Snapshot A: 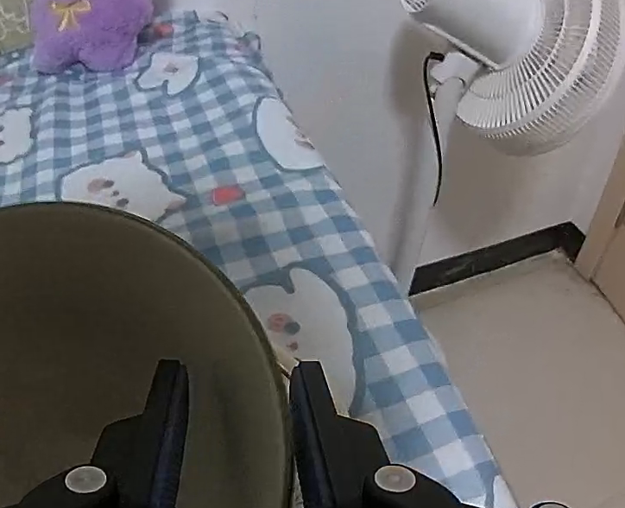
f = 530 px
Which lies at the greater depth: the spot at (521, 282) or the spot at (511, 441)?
the spot at (521, 282)
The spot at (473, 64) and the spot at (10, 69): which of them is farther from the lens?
the spot at (473, 64)
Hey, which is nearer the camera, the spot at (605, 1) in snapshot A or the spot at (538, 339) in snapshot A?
the spot at (605, 1) in snapshot A
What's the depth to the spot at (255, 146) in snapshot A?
15.2 in
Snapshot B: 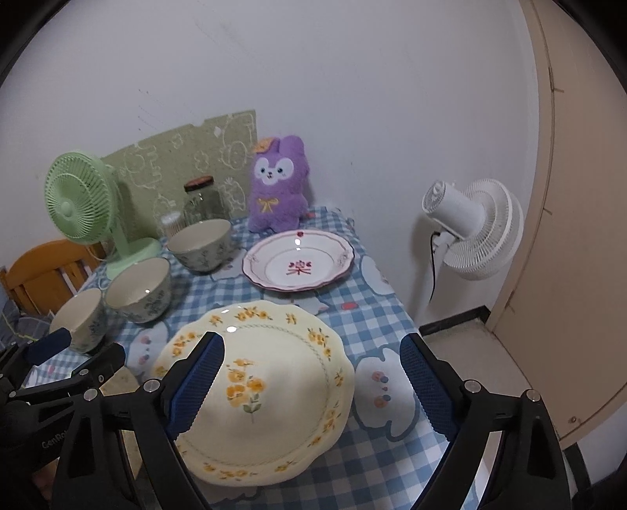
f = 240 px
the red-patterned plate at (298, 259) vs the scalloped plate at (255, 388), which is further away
the red-patterned plate
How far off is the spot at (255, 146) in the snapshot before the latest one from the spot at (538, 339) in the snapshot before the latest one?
38.8 in
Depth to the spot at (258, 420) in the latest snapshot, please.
7.6 in
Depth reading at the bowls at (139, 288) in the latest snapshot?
13.0 in
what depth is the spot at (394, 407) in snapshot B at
7.7 in
